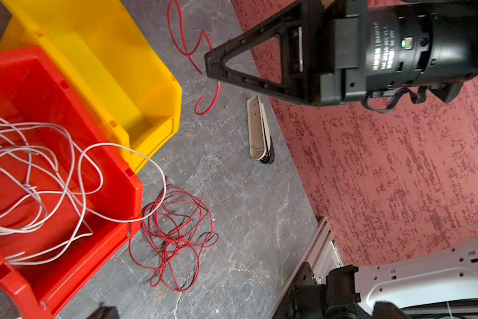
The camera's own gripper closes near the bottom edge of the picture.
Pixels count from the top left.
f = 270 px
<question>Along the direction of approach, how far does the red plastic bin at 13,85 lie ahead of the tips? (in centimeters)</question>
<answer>17.6</answer>
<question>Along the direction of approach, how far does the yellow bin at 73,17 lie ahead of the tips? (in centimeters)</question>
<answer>27.9</answer>
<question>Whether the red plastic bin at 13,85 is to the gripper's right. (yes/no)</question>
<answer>No.</answer>
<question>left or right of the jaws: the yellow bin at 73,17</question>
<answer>left</answer>
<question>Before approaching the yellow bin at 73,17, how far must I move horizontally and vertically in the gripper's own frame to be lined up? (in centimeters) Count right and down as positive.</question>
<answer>-19.5, -9.3</answer>
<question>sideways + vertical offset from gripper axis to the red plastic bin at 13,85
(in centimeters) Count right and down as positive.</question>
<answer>-20.4, -4.2</answer>
